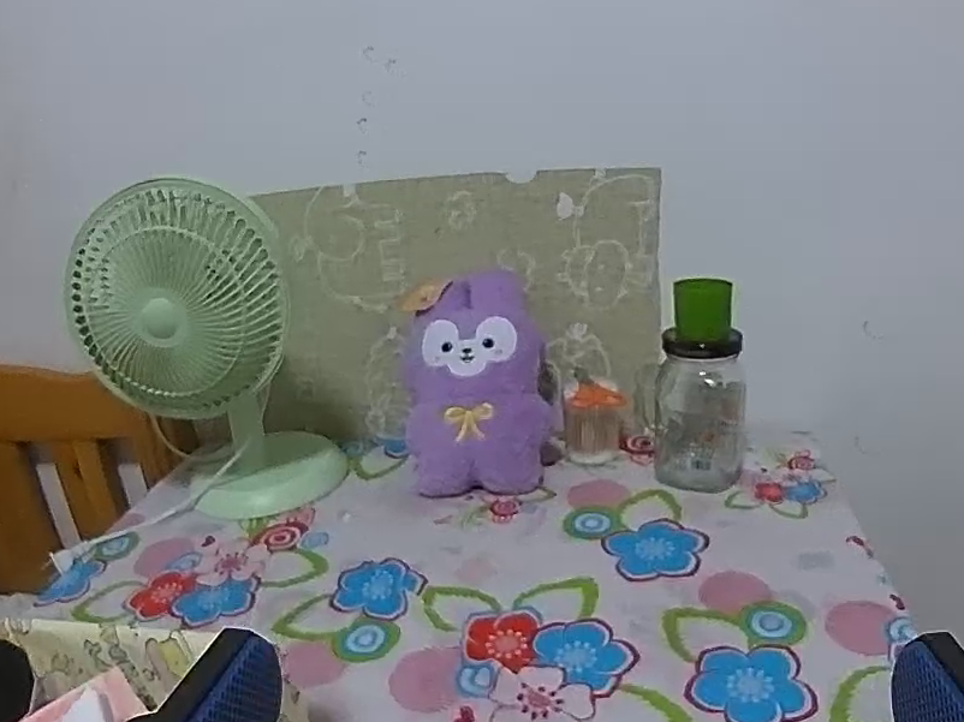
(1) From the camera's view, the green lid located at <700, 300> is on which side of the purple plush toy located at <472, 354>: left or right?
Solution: right
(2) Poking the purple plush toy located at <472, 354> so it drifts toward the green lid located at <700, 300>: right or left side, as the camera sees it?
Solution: left
